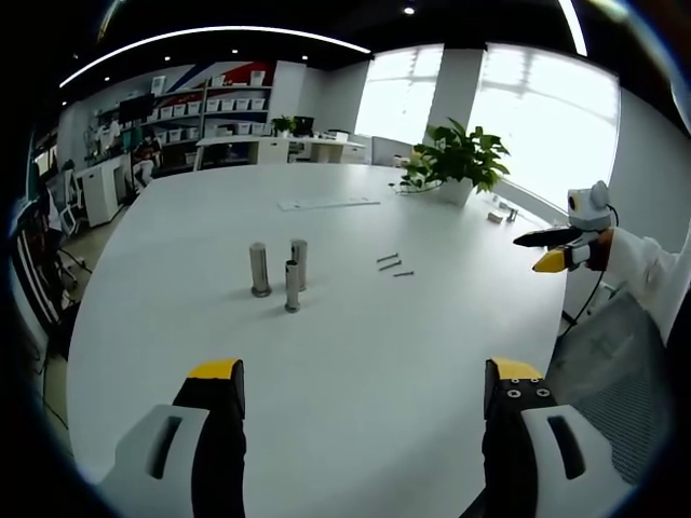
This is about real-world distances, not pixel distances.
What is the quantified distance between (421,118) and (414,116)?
0.151m

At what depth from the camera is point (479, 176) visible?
29.33 inches

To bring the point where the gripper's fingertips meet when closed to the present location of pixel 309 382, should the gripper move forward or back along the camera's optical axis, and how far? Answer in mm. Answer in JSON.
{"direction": "forward", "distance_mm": 69}

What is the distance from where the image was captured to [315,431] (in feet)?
0.477

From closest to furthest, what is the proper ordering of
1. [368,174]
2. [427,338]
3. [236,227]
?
1. [427,338]
2. [236,227]
3. [368,174]

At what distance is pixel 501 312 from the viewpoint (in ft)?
1.051

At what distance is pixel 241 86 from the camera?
3216 millimetres

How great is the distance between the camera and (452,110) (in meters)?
2.191

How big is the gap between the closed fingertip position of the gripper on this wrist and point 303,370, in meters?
0.105

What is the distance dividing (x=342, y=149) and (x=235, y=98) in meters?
3.071

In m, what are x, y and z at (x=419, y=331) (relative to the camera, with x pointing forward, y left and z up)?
(0.263, -0.073, -0.084)

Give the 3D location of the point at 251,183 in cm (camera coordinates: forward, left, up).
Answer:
(64.0, 34.8, 25.4)

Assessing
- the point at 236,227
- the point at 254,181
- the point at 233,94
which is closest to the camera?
the point at 236,227

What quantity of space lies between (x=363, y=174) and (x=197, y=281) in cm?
90.3

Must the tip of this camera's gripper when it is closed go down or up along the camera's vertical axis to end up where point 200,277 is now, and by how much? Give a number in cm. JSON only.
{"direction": "up", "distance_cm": 3.8}

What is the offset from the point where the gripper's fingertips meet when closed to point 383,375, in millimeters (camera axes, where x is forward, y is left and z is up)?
(89, -20, -52)

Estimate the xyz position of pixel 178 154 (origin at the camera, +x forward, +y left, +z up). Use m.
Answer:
(3.266, 3.830, 2.295)

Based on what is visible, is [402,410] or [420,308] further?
[420,308]

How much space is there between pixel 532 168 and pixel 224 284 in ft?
8.636

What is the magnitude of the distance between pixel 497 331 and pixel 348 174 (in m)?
0.864

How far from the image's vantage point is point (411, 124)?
2.851 meters

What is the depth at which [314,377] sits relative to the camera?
190 mm

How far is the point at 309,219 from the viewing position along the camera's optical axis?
47.4cm

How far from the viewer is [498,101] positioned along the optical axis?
1.734 m

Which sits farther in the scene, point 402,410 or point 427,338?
point 427,338

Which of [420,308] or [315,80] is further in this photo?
[315,80]

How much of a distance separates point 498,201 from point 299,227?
1399 millimetres
